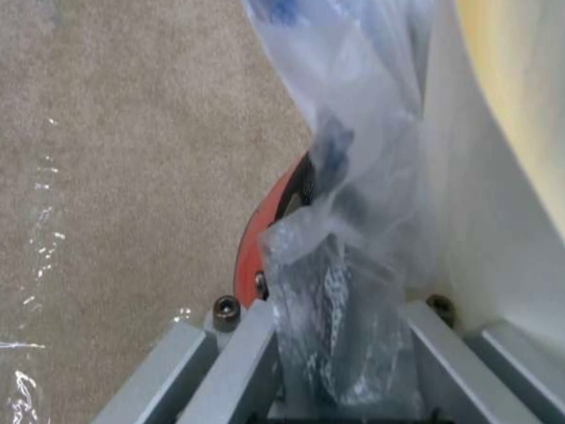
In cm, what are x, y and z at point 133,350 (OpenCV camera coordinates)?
(-19.0, 13.2, 39.5)

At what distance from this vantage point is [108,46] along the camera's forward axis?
0.529 meters

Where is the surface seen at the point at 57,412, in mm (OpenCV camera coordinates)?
(-255, 171, 348)

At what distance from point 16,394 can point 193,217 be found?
0.256m

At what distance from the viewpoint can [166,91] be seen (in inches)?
21.28

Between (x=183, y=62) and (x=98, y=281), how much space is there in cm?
32.9

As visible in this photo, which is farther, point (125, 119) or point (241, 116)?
point (241, 116)

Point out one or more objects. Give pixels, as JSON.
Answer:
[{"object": "trash bin", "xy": [263, 240]}]

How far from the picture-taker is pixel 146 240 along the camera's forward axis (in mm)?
444

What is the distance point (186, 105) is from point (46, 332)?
32.6cm

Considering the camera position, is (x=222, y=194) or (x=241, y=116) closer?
(x=222, y=194)

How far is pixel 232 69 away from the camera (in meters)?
0.613

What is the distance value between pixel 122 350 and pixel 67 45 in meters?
0.382

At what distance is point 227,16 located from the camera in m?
0.661

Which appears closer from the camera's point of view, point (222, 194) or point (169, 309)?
point (169, 309)

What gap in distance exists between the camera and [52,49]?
0.491 meters

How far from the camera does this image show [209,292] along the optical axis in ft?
1.480

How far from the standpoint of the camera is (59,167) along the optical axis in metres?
0.435
